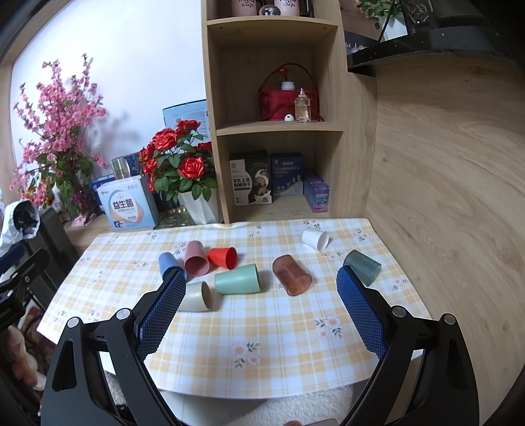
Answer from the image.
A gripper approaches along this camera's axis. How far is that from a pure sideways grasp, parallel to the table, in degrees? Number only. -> 30
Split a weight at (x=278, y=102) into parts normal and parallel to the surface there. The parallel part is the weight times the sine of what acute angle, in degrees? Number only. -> 83
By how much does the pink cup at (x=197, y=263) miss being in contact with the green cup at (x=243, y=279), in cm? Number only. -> 7.7
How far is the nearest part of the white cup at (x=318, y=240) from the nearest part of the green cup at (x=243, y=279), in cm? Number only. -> 21.0
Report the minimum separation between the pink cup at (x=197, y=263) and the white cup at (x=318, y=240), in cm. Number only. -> 29.2
